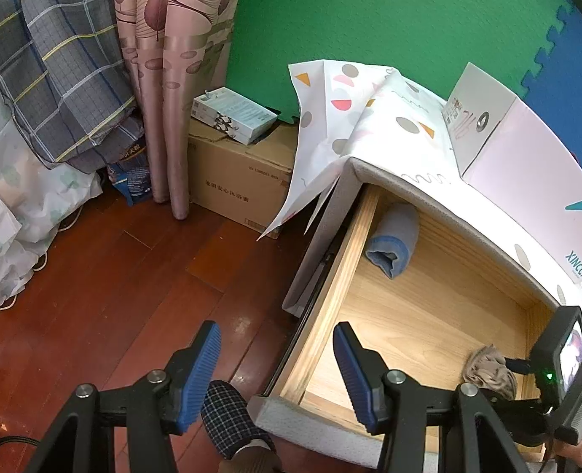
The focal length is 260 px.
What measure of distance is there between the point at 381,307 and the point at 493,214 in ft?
0.506

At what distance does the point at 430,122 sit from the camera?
27.5 centimetres

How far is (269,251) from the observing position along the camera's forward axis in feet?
2.013

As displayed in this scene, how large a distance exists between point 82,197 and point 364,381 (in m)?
0.713

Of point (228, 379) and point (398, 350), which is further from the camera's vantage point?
point (228, 379)

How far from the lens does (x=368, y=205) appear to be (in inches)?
9.58

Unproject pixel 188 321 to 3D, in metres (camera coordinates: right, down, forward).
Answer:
(-0.211, 0.173, 0.484)

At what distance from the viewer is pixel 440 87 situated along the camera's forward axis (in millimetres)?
387

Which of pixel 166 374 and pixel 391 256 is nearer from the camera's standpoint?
pixel 166 374

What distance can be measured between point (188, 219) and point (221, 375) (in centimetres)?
38.2

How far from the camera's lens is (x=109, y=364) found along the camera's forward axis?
1.274 feet

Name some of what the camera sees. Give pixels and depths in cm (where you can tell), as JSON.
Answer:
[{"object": "wooden drawer", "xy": [334, 269], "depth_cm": 20.8}, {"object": "cardboard box", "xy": [237, 180], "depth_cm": 52.9}, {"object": "red wooden floor", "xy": [111, 285], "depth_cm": 48.2}, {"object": "white box", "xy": [528, 163]}, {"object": "rolled blue underwear", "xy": [391, 242], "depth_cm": 26.7}, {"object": "patterned cloth", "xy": [364, 105]}]

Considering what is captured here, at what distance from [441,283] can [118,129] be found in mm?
631

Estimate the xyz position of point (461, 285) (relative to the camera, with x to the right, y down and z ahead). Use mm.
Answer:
(238, 62, 300)

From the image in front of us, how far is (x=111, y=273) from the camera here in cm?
49.7

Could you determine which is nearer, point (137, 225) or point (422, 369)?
point (422, 369)

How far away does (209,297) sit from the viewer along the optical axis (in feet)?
1.713

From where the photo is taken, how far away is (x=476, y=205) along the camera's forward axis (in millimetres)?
191
